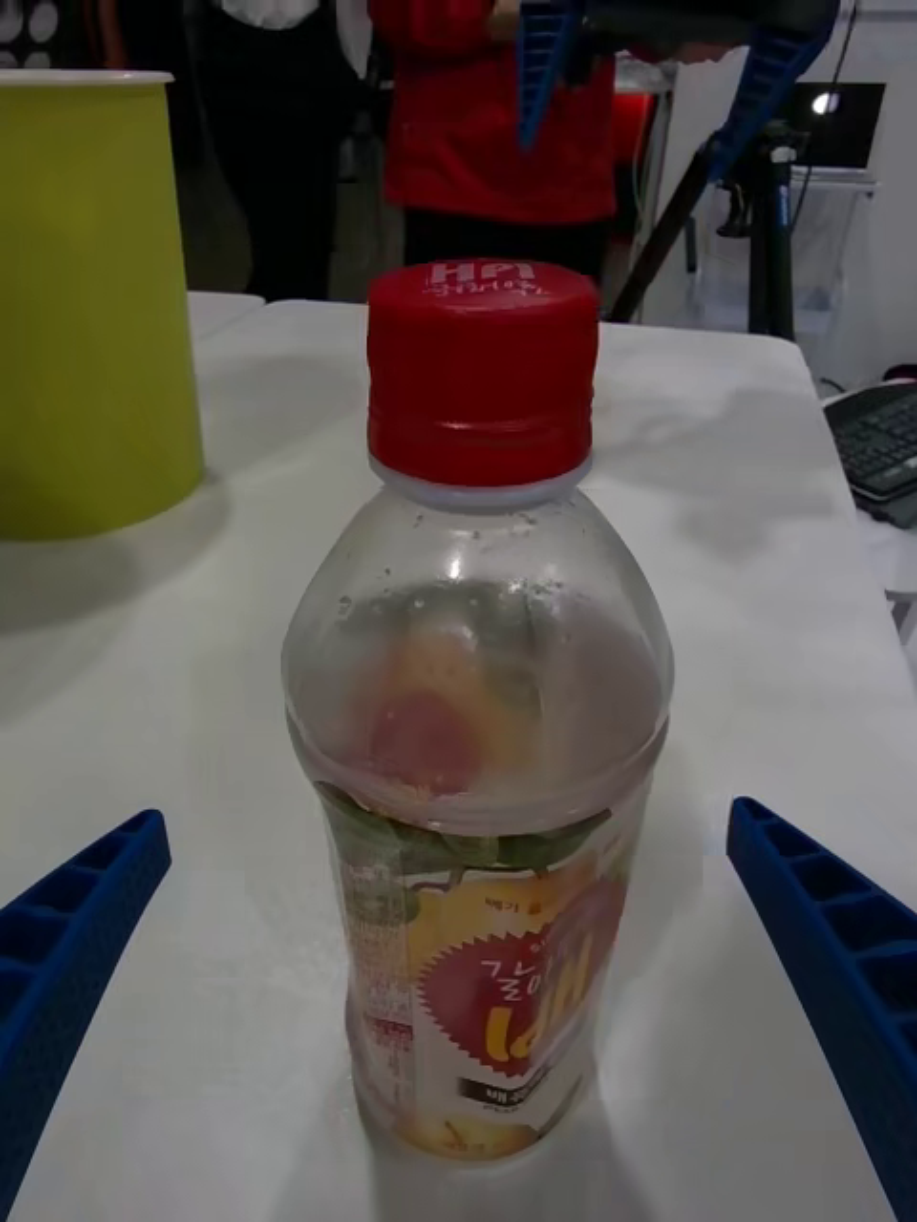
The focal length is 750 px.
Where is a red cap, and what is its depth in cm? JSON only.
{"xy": [472, 371], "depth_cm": 8.9}
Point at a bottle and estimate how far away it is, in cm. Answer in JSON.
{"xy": [478, 701], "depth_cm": 10.7}
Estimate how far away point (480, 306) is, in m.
0.087
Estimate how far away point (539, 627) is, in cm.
10.6
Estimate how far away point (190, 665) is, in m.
0.353
